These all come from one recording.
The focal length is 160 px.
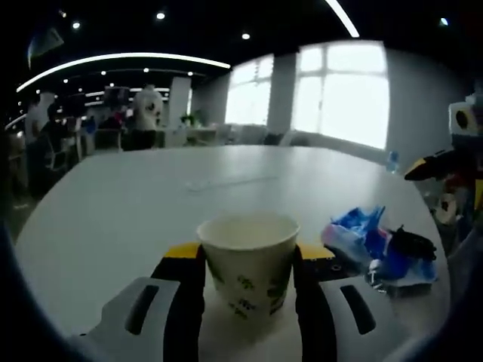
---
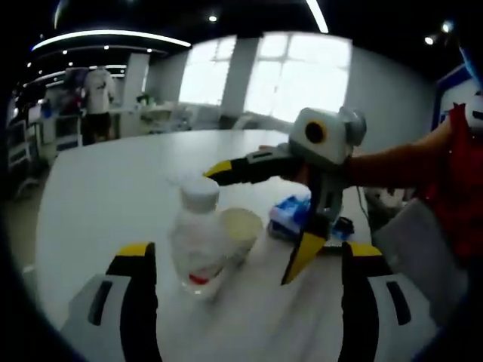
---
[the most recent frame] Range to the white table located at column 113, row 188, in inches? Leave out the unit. 13
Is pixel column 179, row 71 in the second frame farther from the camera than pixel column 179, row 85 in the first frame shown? No
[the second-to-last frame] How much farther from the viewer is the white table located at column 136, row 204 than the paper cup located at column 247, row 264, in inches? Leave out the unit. 7
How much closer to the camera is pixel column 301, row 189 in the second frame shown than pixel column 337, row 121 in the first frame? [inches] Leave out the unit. 62
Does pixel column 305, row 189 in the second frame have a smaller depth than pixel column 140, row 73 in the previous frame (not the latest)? Yes
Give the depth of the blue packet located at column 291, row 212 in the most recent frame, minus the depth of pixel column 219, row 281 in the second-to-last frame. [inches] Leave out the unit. 9
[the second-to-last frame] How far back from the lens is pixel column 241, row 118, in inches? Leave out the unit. 158
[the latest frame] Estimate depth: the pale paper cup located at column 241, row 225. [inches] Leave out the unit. 9
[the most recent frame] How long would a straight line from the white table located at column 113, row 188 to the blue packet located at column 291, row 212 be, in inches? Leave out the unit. 18
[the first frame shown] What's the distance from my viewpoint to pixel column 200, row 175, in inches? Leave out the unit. 18
